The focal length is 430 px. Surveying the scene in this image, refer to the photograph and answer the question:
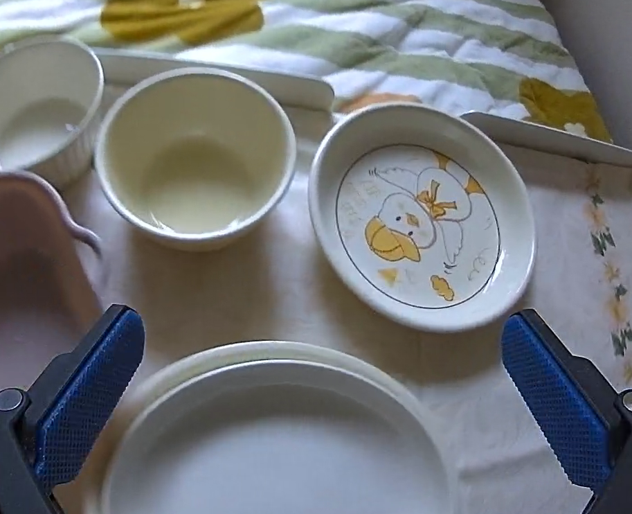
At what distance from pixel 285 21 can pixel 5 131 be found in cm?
46.9

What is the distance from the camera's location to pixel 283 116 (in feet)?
0.77

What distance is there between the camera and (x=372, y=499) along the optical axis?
0.717 ft

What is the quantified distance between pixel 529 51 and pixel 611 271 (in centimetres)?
59.4

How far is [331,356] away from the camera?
0.703 ft

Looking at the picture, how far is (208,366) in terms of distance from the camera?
0.20 meters

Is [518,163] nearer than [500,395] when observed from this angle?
No

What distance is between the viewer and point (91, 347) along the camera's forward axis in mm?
84

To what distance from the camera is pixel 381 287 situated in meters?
0.27

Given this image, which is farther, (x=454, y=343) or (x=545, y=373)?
(x=454, y=343)

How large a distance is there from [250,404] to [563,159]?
0.34m

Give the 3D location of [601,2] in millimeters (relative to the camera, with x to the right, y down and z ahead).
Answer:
(709, -591, 729)

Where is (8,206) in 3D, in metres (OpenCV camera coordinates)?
(-0.171, -0.021, 0.191)

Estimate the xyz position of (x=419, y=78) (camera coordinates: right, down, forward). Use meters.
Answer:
(0.165, -0.278, 0.616)

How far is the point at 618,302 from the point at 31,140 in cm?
49.5

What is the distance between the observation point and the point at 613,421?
0.06 meters

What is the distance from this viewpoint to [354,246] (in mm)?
277

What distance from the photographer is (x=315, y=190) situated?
254 mm

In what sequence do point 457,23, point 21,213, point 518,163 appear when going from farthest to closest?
point 457,23
point 518,163
point 21,213

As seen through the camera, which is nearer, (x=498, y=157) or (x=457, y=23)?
(x=498, y=157)

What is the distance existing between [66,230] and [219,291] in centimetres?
9.8

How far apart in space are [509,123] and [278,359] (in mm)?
264

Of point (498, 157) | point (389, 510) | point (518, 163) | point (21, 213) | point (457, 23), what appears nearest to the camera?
point (21, 213)
